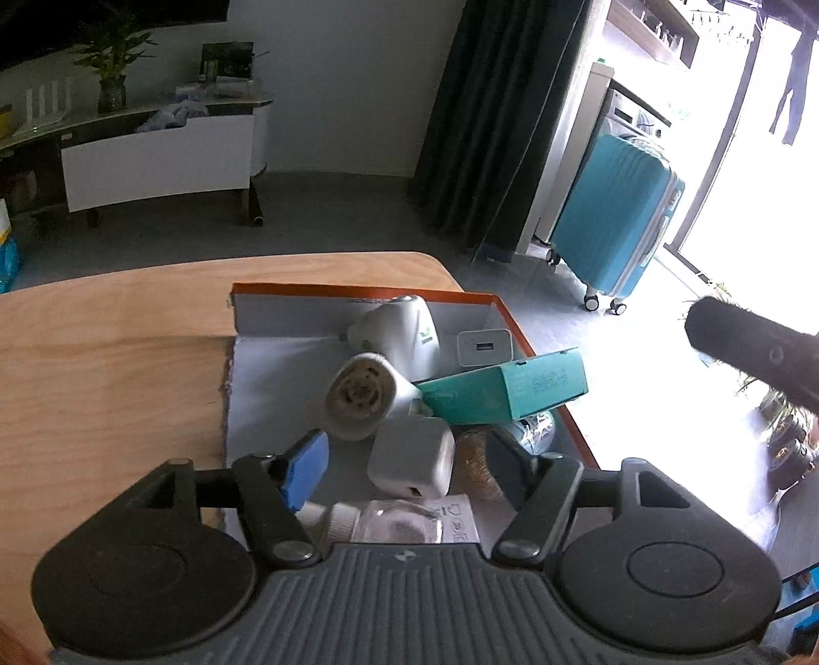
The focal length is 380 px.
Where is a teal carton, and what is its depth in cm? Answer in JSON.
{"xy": [504, 392], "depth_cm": 18.7}
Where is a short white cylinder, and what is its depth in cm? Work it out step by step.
Position in the image: (361, 397)
Edge pixels: (323, 415), (403, 376)
Size in the image = sqrt((403 - 323)^2 + (415 - 376)^2) = 89 px
Real size ≈ 5.2 cm
Distance from the camera = focal length * real size / size in the image = 380 * 5.2 / 89 = 22.2 cm
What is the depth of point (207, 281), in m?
0.33
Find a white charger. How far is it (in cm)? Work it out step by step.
Position in the image: (411, 457)
Edge pixels: (371, 452), (453, 461)
Size in the image = sqrt((453 - 371)^2 + (461 - 452)^2) = 82 px
Real size ≈ 4.4 cm
Distance from the camera = focal length * real size / size in the image = 380 * 4.4 / 82 = 20.4 cm
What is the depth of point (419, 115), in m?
1.35
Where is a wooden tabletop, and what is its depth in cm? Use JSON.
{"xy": [117, 369], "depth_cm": 22.9}
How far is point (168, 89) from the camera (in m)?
0.88
